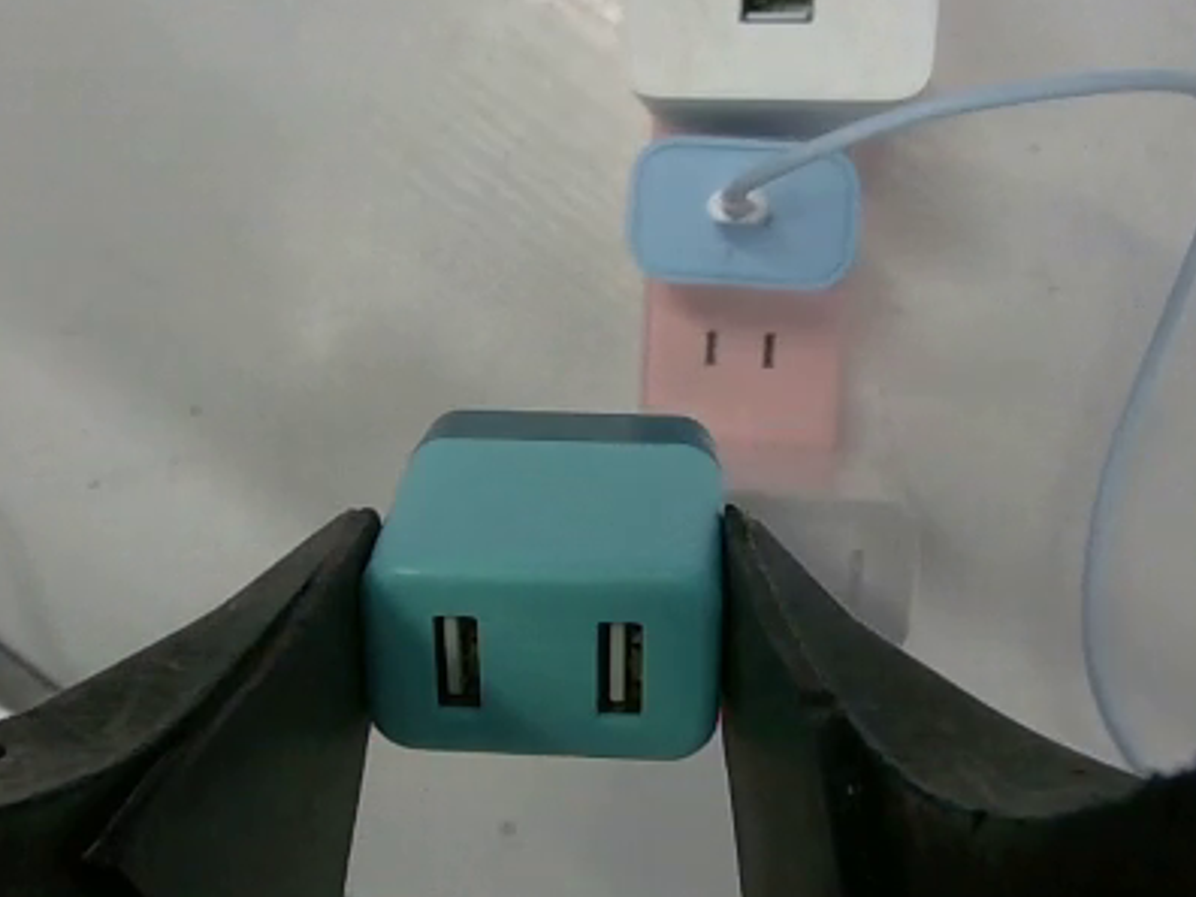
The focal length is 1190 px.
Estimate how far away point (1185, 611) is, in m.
0.282
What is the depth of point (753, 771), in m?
0.110
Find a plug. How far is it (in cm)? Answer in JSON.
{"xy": [542, 578], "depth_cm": 12.5}
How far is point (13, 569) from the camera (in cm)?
33.2
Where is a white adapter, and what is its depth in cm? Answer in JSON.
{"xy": [762, 19], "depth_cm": 20.7}
